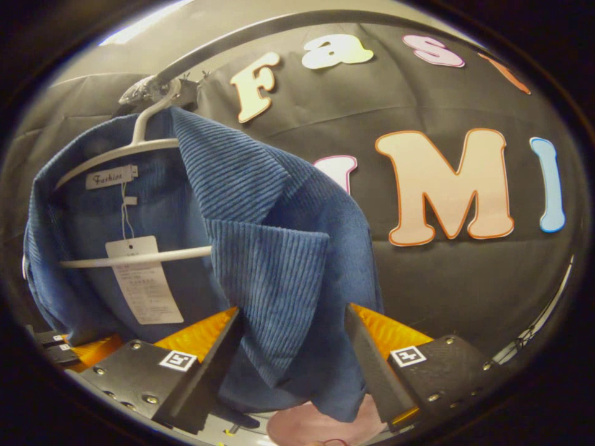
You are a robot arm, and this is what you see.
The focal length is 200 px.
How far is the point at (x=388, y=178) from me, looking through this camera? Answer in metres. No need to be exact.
0.43 m

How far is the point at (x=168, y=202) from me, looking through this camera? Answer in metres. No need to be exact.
0.14 m

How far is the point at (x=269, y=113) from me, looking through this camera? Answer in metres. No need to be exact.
0.59 m

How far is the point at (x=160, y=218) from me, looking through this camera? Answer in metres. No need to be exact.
0.13 m

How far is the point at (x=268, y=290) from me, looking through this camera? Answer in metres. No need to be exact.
0.12 m

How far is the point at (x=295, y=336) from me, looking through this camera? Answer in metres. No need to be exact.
0.12 m

